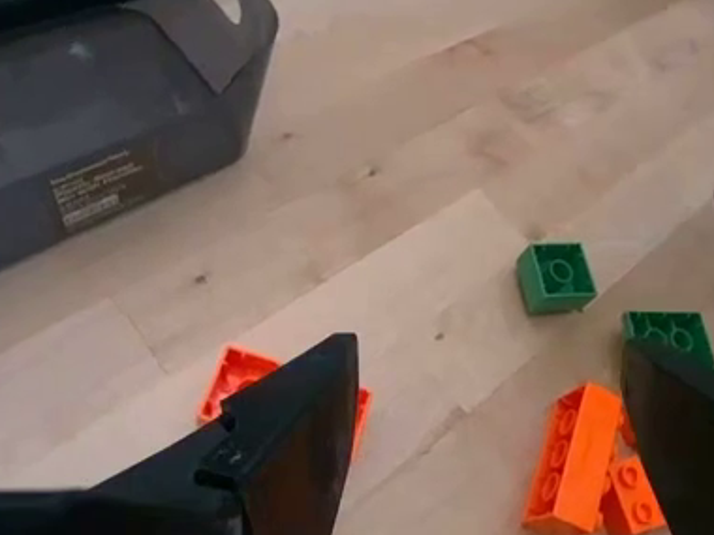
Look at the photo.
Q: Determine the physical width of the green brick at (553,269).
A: 4.0 cm.
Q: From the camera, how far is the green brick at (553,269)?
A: 33.3 cm.
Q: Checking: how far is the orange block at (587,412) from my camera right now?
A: 27.7 cm.
